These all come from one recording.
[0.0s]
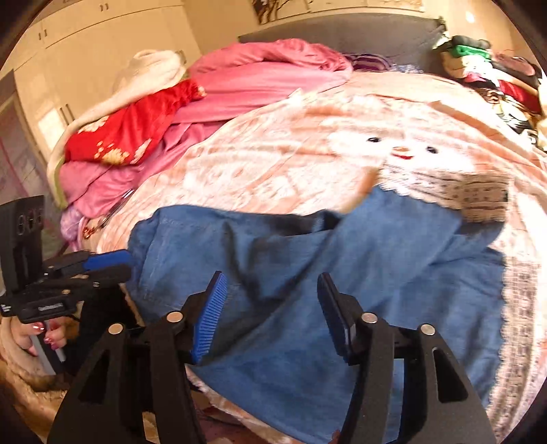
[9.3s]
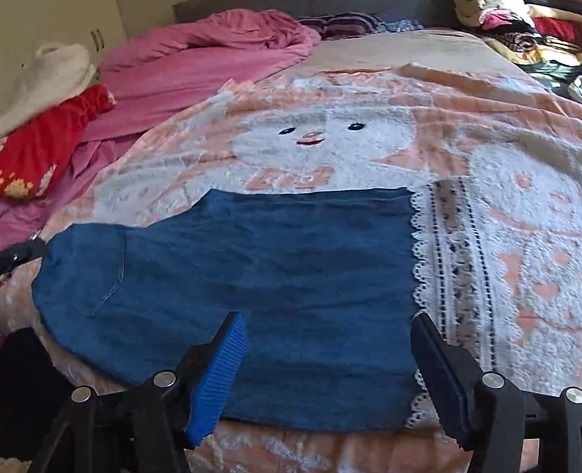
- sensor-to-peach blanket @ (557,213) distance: 216 millimeters.
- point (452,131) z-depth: 356 millimeters.
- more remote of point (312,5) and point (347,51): Point (312,5).
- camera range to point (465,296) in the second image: 171 millimeters.
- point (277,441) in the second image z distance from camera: 176 millimeters.
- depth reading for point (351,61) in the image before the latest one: 1231 millimeters.
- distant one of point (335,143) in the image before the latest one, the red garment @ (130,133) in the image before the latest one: The red garment @ (130,133) in the image before the latest one.
